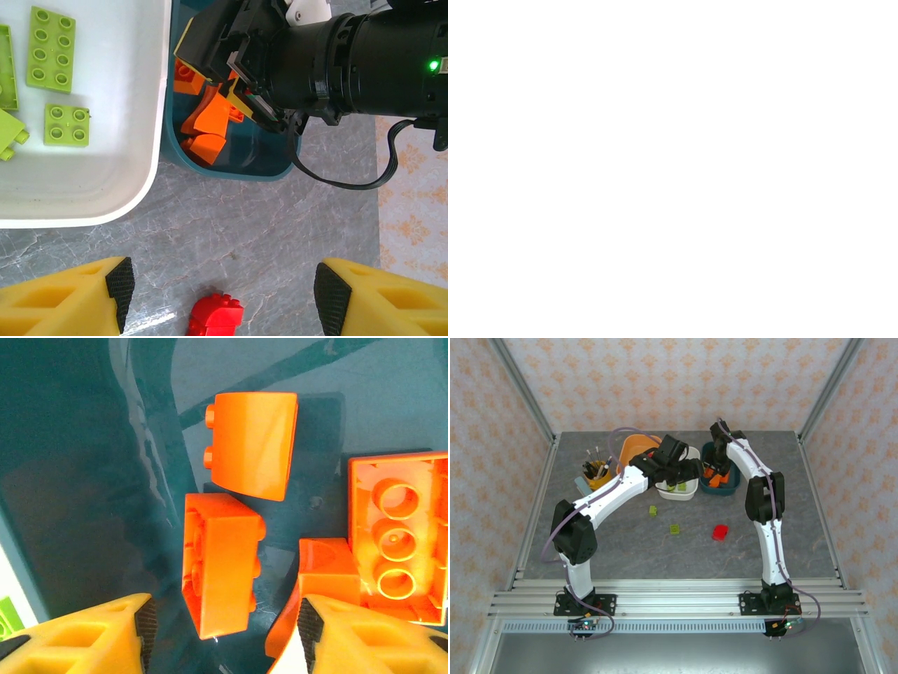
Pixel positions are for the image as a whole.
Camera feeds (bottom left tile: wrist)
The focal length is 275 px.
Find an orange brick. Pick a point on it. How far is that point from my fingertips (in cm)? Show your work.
Where the fingertips would meet: at (228, 606), depth ≈ 9.3 cm
Orange brick: at (220, 565), depth ≈ 9.5 cm
Ahead = object depth - fingertip depth = 9.5 - 9.3 = 0.2 cm
Right of the fingertips ≈ -0.2 cm
Down from the fingertips ≈ -1.4 cm
Straight-line distance = sqrt(ahead^2 + right^2 + down^2) = sqrt(0.2^2 + (-0.2)^2 + (-1.4)^2) = 1.4 cm
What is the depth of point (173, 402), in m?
0.114
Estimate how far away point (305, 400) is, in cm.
10.2
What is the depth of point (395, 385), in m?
0.093
